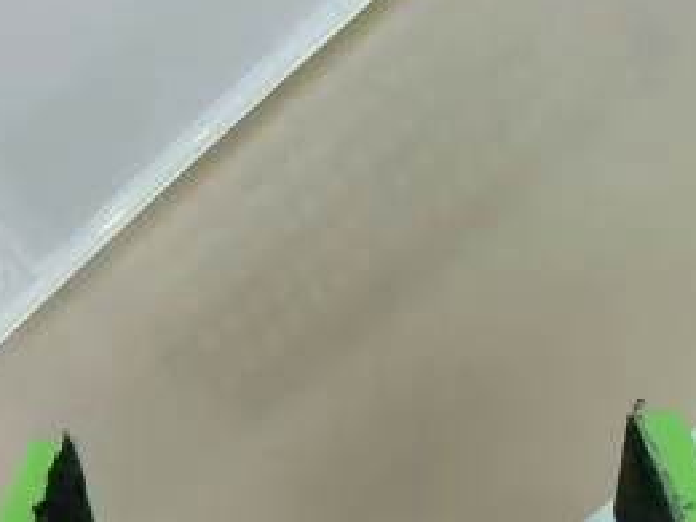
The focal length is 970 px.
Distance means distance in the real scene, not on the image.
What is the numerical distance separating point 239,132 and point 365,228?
0.192 feet

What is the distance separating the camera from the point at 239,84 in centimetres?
34.8

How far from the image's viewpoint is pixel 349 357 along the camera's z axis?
37.0cm

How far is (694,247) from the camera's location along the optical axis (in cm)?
35.4

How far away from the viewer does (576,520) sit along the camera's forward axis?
14.96 inches

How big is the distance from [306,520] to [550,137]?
0.589 feet

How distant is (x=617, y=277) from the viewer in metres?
0.358

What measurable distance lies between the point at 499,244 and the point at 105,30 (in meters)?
0.167

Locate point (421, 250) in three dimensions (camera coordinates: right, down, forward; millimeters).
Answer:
(27, -4, 360)

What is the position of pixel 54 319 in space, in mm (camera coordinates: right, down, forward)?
(-116, 25, 375)

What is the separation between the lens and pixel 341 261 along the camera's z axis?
36.2 cm

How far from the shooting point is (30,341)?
0.377m

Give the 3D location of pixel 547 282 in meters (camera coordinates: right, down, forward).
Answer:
(0.075, 0.009, 0.360)

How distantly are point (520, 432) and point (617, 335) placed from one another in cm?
5.3

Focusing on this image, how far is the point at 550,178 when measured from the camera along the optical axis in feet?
1.152

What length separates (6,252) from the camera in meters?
0.368

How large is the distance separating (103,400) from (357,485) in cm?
10.7

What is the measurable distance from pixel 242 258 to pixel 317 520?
0.112m
